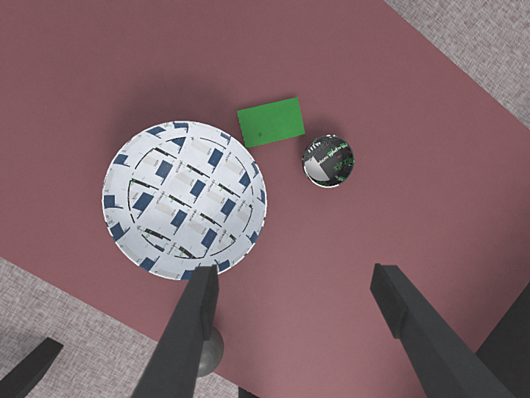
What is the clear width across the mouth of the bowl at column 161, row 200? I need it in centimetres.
19.8 centimetres
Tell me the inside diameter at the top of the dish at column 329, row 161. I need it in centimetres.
7.3 centimetres
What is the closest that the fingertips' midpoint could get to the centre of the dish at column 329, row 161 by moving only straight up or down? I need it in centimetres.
11.9 centimetres
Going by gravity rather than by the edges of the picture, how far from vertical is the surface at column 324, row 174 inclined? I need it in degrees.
90 deg
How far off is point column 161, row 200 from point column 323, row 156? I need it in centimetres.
25.3 centimetres
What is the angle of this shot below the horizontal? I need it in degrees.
81 deg
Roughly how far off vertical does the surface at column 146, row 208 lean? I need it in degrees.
54 deg
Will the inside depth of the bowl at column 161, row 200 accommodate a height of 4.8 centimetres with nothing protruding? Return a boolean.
true
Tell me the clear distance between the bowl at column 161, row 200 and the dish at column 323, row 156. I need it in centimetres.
7.1 centimetres
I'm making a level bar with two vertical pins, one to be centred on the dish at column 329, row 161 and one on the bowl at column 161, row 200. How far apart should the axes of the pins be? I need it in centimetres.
20.3 centimetres
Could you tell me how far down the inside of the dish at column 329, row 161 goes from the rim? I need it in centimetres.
2.7 centimetres
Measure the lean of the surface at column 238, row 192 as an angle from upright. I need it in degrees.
54 deg
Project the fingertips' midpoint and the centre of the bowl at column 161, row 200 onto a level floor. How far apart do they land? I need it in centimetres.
8.7 centimetres
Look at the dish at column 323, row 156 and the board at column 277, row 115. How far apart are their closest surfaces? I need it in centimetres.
1.6 centimetres
